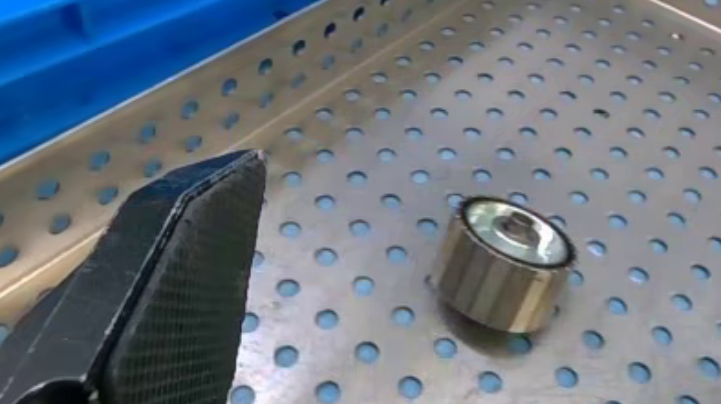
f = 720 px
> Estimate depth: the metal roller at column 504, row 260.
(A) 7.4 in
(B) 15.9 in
A
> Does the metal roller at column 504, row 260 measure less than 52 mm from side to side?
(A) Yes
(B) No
A
